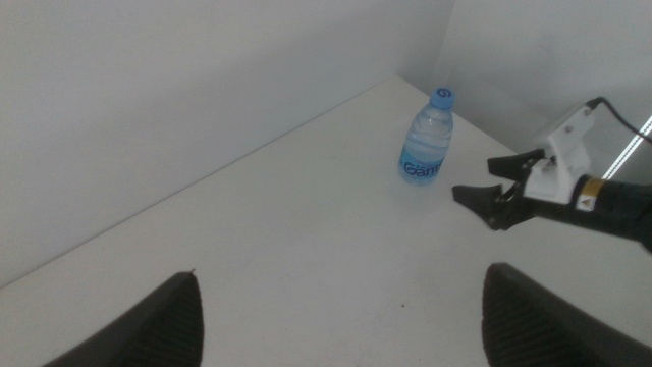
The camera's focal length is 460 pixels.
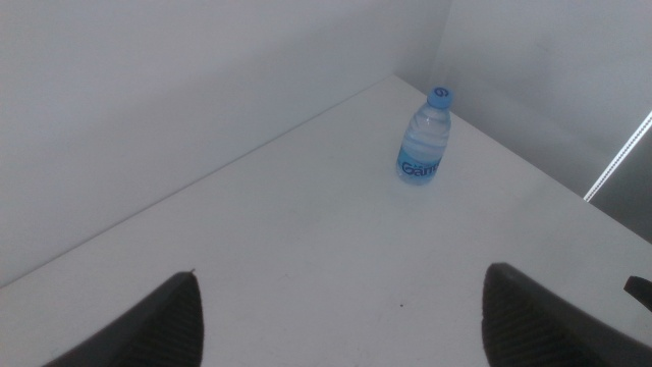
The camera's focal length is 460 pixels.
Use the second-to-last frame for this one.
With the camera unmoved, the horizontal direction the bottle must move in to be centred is left.
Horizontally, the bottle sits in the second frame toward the right.
